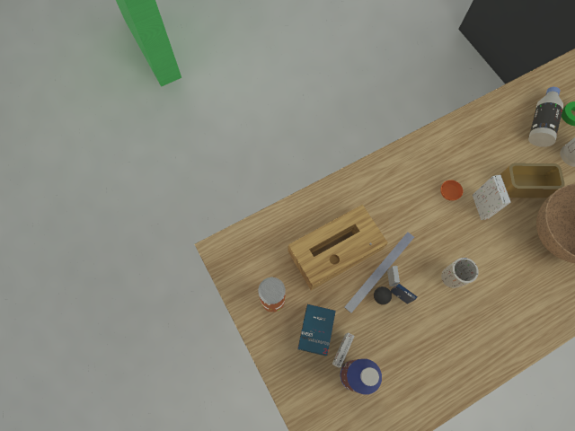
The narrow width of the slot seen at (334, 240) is 2 cm.
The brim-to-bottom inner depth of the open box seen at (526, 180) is 5 cm.
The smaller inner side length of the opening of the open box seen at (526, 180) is 5 cm.
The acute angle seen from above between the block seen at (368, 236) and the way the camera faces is 58°.
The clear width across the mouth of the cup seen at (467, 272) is 5 cm.
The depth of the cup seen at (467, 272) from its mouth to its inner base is 8 cm.
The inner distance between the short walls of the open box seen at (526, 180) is 11 cm.
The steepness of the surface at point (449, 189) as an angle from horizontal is 1°.
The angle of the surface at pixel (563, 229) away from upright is 90°.
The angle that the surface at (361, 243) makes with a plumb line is 90°.
